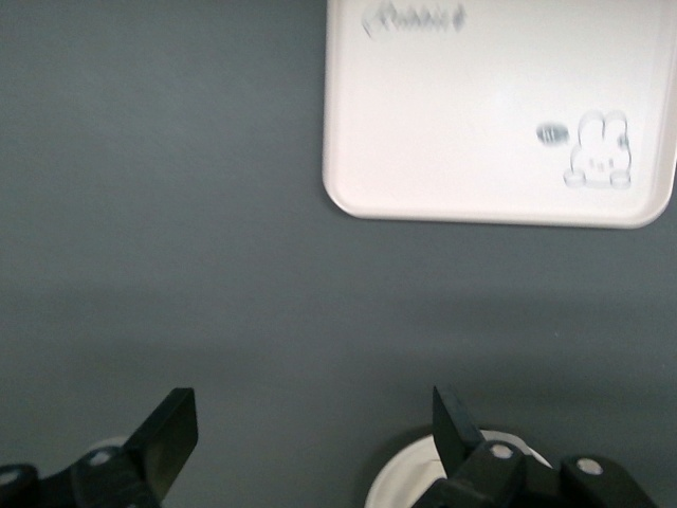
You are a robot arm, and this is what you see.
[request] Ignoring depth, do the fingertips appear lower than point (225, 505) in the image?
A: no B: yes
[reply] A: no
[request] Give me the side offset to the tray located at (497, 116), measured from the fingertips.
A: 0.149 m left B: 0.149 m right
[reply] B: 0.149 m right
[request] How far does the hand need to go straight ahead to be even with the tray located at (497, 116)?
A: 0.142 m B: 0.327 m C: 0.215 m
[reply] C: 0.215 m
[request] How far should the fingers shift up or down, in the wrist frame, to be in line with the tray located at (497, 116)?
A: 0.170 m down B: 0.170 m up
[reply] B: 0.170 m up
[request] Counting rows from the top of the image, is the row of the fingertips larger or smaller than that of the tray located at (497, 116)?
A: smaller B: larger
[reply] B: larger
